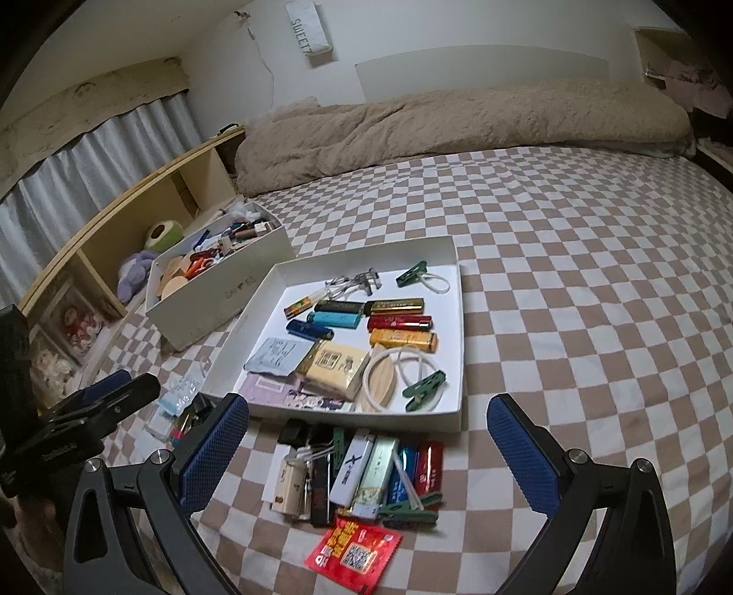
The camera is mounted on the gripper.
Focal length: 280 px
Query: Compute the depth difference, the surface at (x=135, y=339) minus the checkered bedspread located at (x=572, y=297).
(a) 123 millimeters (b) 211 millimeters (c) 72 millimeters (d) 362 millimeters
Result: (b) 211 millimeters
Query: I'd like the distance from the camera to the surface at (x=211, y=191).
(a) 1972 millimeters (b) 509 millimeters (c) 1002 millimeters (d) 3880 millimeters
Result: (c) 1002 millimeters
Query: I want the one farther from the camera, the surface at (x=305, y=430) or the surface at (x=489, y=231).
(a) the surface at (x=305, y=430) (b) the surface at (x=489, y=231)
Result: (b) the surface at (x=489, y=231)
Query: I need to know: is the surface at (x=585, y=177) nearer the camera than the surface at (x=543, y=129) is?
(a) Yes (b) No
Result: (a) Yes
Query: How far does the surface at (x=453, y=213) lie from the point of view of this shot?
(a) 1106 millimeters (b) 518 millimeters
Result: (b) 518 millimeters
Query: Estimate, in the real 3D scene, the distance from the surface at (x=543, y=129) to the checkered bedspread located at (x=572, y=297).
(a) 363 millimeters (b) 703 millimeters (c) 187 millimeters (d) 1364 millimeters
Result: (b) 703 millimeters
